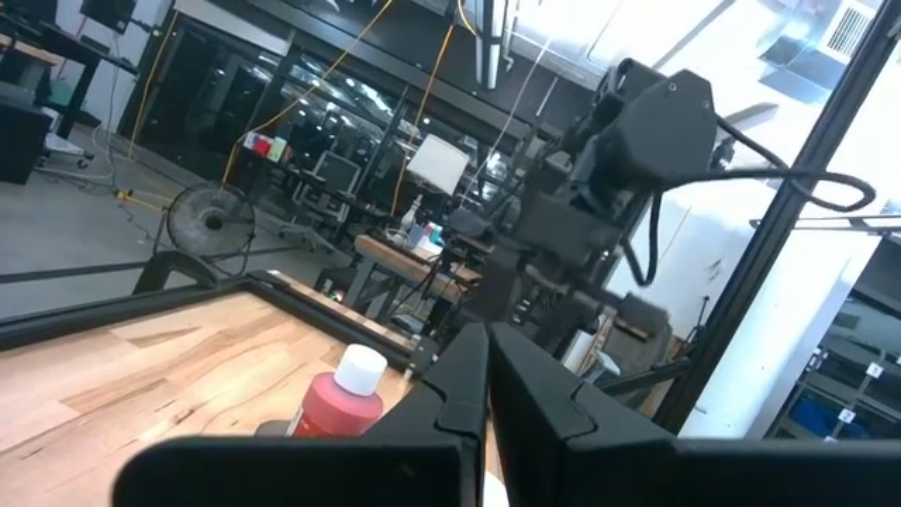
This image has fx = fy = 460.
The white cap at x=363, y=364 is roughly 1.0 inches across.
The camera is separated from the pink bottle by 10.4 inches.
